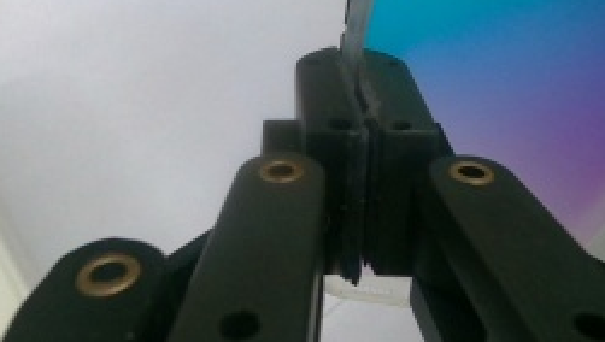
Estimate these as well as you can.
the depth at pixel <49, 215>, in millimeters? 251 mm.
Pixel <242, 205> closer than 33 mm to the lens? No.
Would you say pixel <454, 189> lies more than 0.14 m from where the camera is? No.
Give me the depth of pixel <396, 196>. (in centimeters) 8.8 cm.
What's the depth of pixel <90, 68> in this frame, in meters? 0.288 m.
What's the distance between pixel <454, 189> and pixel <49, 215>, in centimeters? 22.6 cm.
